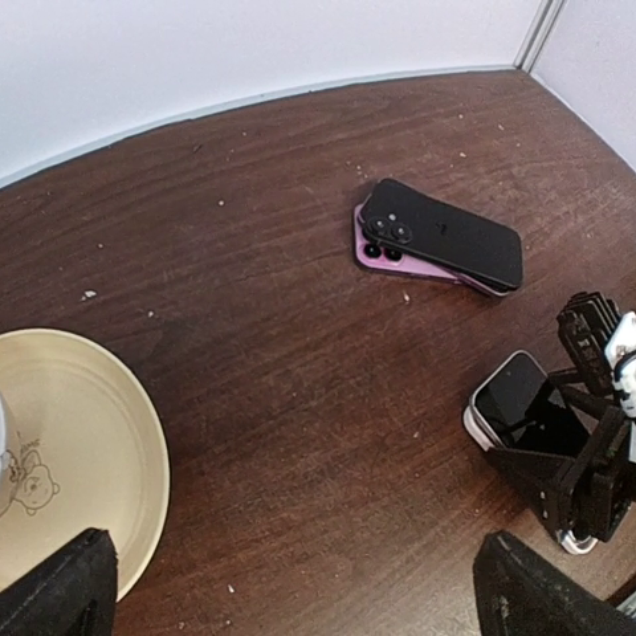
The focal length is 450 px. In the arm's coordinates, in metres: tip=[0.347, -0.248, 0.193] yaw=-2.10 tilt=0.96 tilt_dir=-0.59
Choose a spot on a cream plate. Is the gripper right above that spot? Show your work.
Cream plate: at (93, 463)
Going straight down, the gripper lands at: (269, 566)
Offset right in the image: about -0.117 m
Offset up in the image: about 0.057 m
Image right, in the arm's axes = (cos(yaw), sin(yaw)) = (cos(-2.10), sin(-2.10)) = (-0.505, -0.863)
Image up, in the arm's axes = (-sin(yaw), cos(yaw)) = (0.863, -0.505)
Move = offset right * image right + offset up * image up = -0.117 * (-0.505, -0.863) + 0.057 * (0.863, -0.505) = (0.108, 0.072) m
Goal = tip + move = (0.347, -0.248) + (0.108, 0.072) = (0.455, -0.176) m
Distance to move = sqrt(0.108^2 + 0.072^2) = 0.130 m
Lined up (within 0.02 m)? 0.130 >= 0.02, so no
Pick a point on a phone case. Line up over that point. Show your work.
Phone case: at (403, 219)
Going straight down, the gripper lands at: (269, 566)
Offset right in the image: about 0.102 m
Offset up in the image: about 0.265 m
Image right, in the arm's axes = (cos(yaw), sin(yaw)) = (cos(-2.10), sin(-2.10)) = (-0.505, -0.863)
Image up, in the arm's axes = (-sin(yaw), cos(yaw)) = (0.863, -0.505)
Move = offset right * image right + offset up * image up = 0.102 * (-0.505, -0.863) + 0.265 * (0.863, -0.505) = (0.177, -0.222) m
Goal = tip + move = (0.347, -0.248) + (0.177, -0.222) = (0.524, -0.470) m
Distance to move = sqrt(0.177^2 + (-0.222)^2) = 0.284 m
Lined up already (within 0.02 m)? 0.284 >= 0.02, so no
